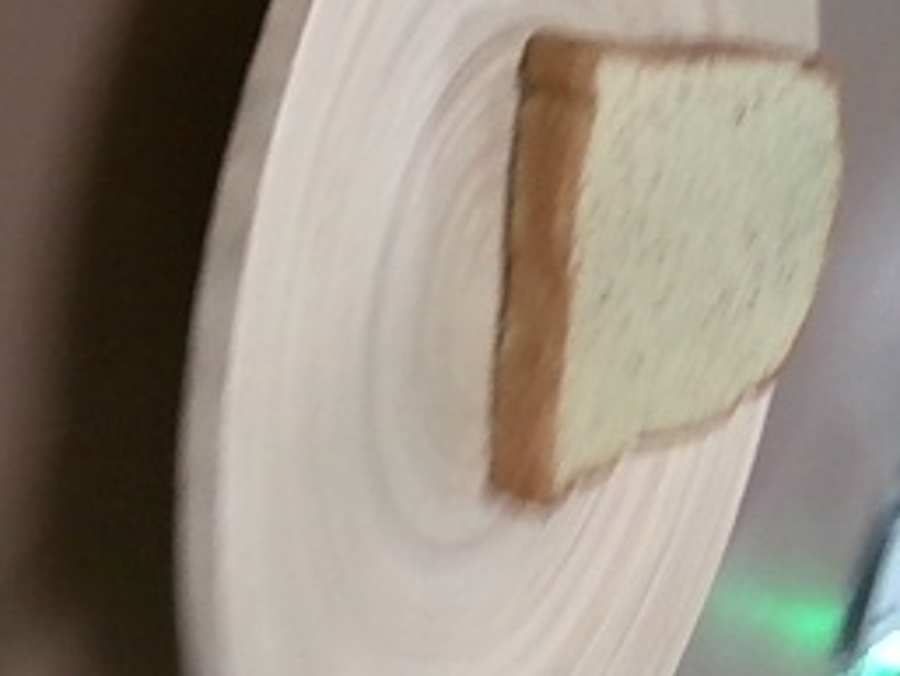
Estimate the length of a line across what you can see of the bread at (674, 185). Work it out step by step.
Physical size ≈ 9.7 cm
Edge pixels: (653, 438), (686, 47)
Size in pixels = √((686 − 653)² + (438 − 47)²) = 392 px
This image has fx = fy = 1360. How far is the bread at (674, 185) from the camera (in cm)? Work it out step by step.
Depth = focal length × physical size ÷ size in pixels = 1360 × 9.7 ÷ 392 = 33.7 cm
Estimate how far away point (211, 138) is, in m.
0.226
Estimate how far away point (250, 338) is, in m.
0.196
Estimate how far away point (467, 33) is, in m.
0.271
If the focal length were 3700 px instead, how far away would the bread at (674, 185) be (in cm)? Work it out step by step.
Depth = focal length × physical size ÷ size in pixels = 3700 × 9.7 ÷ 392 = 91.6 cm
